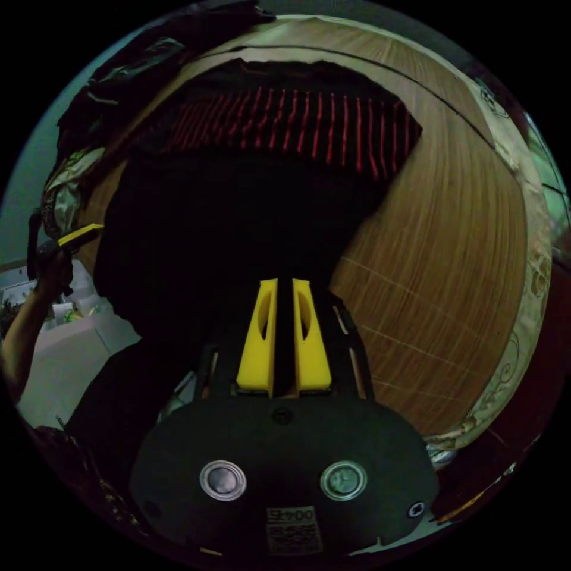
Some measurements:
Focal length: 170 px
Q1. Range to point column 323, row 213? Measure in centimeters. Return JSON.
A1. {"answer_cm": 21.7}

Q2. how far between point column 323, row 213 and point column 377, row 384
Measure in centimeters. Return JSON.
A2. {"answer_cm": 31.3}

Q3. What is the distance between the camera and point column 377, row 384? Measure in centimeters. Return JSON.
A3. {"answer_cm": 25.6}

